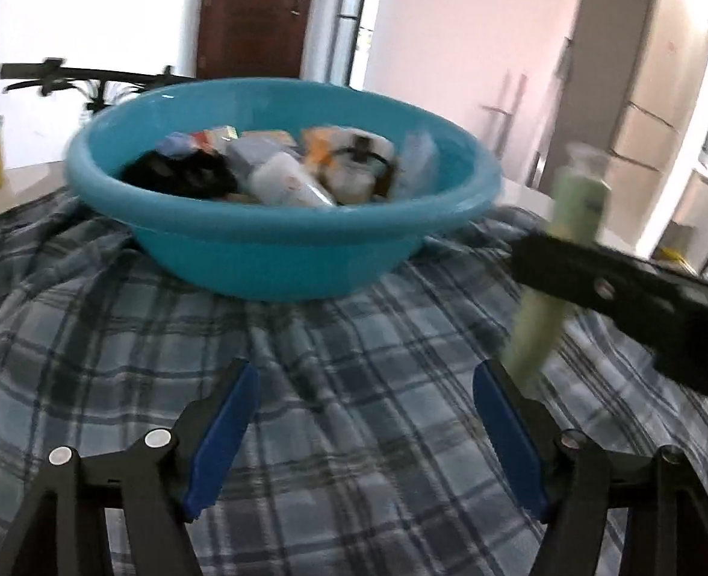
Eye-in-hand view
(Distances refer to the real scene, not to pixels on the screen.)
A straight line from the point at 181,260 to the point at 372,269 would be one hundred eighteen millimetres long.
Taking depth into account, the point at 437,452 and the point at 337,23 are three thousand one hundred one millimetres apart.
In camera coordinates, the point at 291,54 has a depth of three thousand three hundred forty millimetres.
